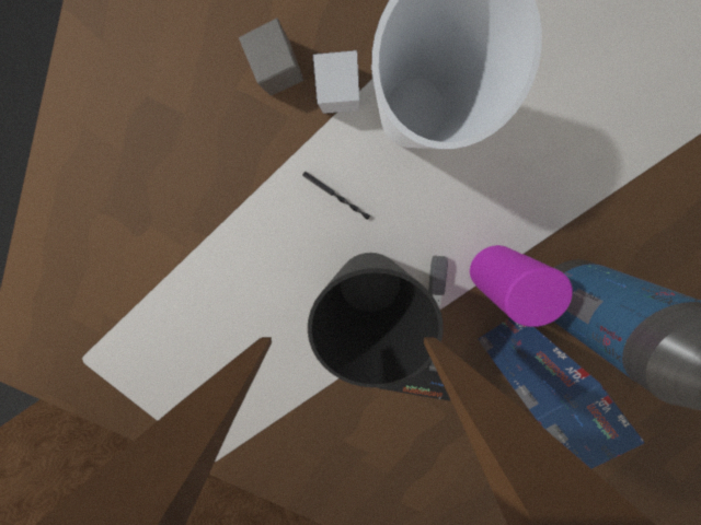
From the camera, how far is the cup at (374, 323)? approx. 0.253 m
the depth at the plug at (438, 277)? approx. 0.249 m
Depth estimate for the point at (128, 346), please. approx. 0.297 m
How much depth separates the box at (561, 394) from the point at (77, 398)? approx. 0.136 m
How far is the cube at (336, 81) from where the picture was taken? approx. 0.189 m
